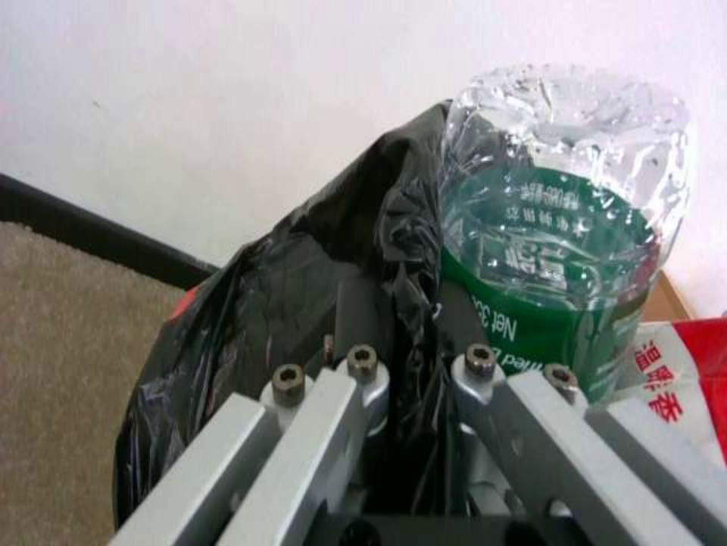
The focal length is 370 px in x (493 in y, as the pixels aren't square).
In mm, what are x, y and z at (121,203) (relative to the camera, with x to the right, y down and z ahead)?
(-281, -60, 432)

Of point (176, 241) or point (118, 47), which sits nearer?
point (118, 47)

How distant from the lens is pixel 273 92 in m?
0.357

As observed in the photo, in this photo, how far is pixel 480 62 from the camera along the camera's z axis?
354 mm

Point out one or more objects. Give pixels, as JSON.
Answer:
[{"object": "clear bottle", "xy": [560, 228]}]

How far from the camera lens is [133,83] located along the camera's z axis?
339 millimetres

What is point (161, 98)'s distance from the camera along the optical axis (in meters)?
0.350

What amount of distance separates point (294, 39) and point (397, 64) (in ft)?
0.315

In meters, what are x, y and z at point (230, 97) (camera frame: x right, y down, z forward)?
(-0.126, -0.126, 0.356)

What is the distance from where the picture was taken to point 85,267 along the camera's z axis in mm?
455

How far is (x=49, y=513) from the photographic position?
13.89 inches

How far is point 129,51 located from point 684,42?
0.519 meters

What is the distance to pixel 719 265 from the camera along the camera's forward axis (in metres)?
0.602

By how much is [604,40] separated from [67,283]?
613 mm

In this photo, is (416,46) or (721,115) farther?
(721,115)

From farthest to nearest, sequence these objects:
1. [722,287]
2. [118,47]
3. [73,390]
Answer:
[722,287], [73,390], [118,47]

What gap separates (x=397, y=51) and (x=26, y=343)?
1.459ft

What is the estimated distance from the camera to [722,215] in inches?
20.57
